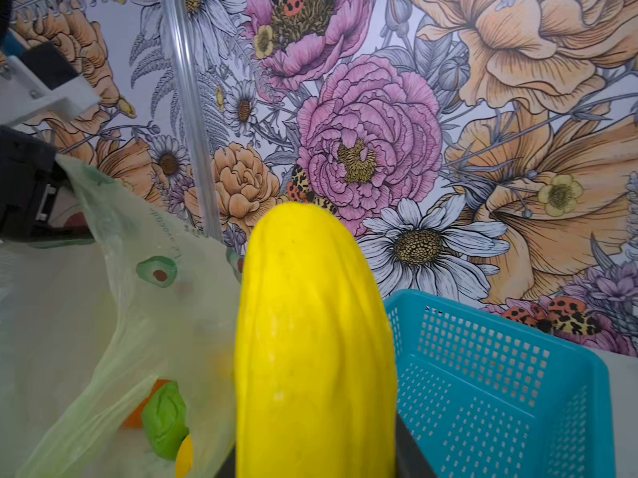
Please report the distance between the lens and the long yellow fruit at pixel (314, 331). (in mm) Answer: 60 millimetres
Which one is more in the foreground, point (410, 351) or the turquoise perforated basket at pixel (571, 359)? Answer: The turquoise perforated basket at pixel (571, 359)
Of point (534, 249) and point (533, 437), which has the smaller depth? Answer: Point (533, 437)
